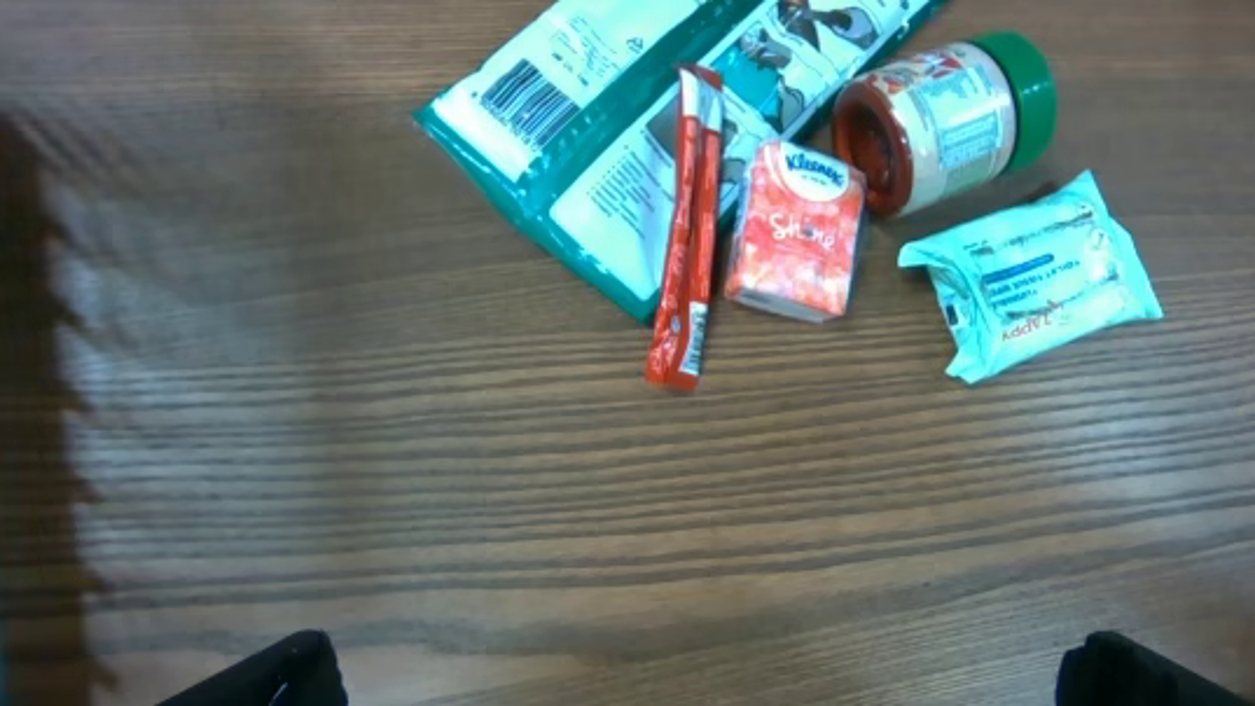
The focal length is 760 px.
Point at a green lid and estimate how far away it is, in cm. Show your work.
Pixel: (1015, 52)
Opposite edges: (1004, 33), (1036, 157)
Span in pixels = sqrt((1036 - 1004)^2 + (157 - 33)^2) = 128 px
Physical span ≈ 5.8 cm
Distance = focal length * physical span / span in pixels = 760 * 5.8 / 128 = 34.4 cm
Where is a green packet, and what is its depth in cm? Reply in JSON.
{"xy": [552, 122], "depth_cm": 34.5}
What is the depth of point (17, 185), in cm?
31.7
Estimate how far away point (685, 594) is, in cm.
34.2
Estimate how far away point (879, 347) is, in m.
0.376
